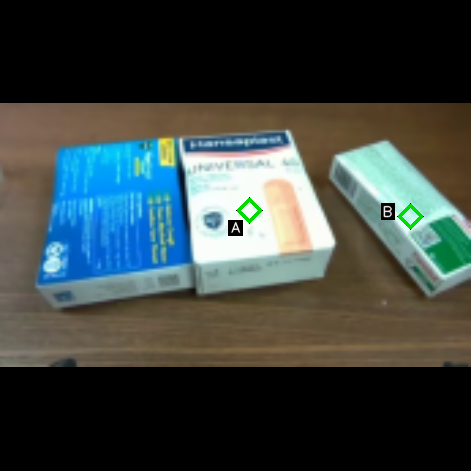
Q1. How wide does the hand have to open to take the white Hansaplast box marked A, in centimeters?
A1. 7.7

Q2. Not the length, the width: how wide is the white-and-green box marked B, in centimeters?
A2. 5.3

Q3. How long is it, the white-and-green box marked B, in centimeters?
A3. 12.1

